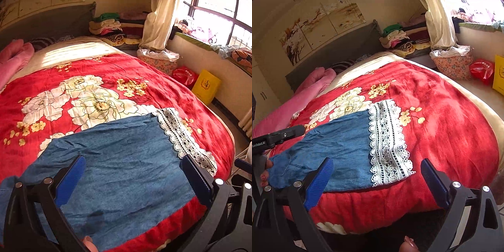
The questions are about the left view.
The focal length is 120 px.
[INFO] the pants at [129, 164] to the blanket at [152, 77] dist (centimetres): 35
[INFO] deeper object, the blanket at [152, 77] vs the pants at [129, 164]: blanket
[INFO] depth of the spot at pixel [99, 130] (centimetres): 22
[INFO] larger camera distance the spot at pixel [43, 89] or the spot at pixel [76, 218]: spot at pixel [43, 89]
[INFO] measured depth of the spot at pixel [38, 127] (centimetres): 24
[INFO] further back: the spot at pixel [114, 212] or the spot at pixel [96, 94]: spot at pixel [96, 94]
[INFO] depth of the spot at pixel [229, 77] (centimetres): 90
[INFO] true distance the spot at pixel [38, 127] to the spot at pixel [99, 130] (centimetres): 17
